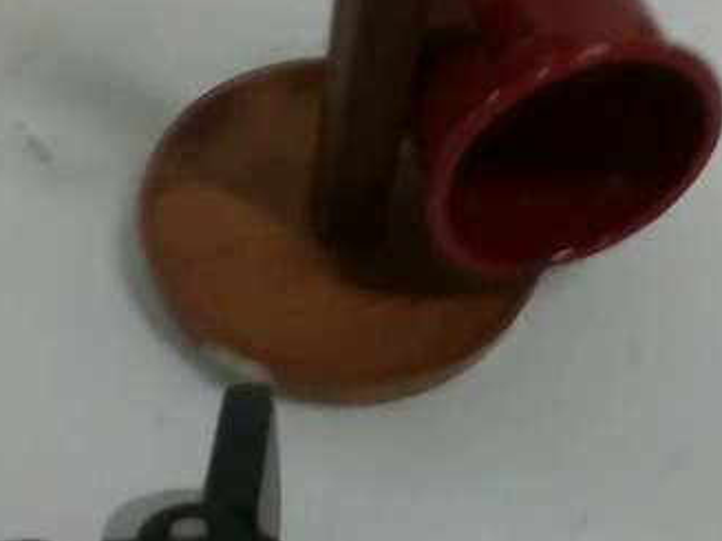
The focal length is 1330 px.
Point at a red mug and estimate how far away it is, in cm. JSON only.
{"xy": [564, 124], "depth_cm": 45.9}
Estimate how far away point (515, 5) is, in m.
0.38
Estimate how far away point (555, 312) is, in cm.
48.2
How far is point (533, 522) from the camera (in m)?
0.43
